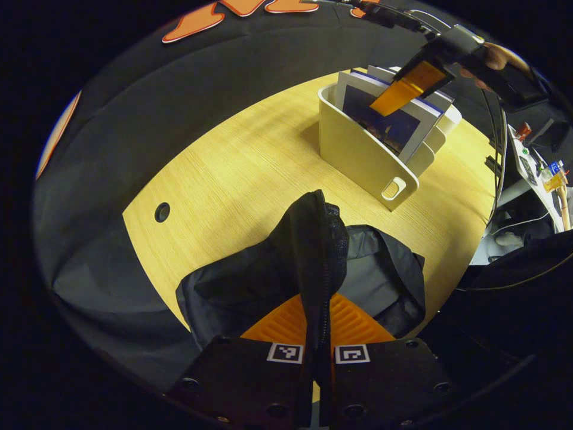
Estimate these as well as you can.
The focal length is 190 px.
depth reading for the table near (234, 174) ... 45.2 centimetres.
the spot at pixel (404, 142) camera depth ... 24.4 centimetres.
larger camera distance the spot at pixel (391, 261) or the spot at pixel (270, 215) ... The spot at pixel (270, 215).
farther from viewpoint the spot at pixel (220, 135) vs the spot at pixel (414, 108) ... The spot at pixel (220, 135).
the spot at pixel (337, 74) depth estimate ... 57.4 centimetres.
